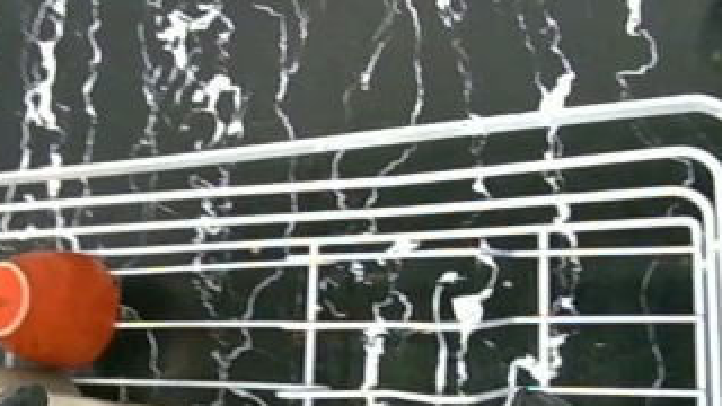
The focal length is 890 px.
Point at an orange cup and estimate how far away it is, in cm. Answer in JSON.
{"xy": [43, 305], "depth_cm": 43.3}
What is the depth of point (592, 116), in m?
0.41
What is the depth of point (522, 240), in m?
0.42
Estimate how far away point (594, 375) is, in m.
0.39
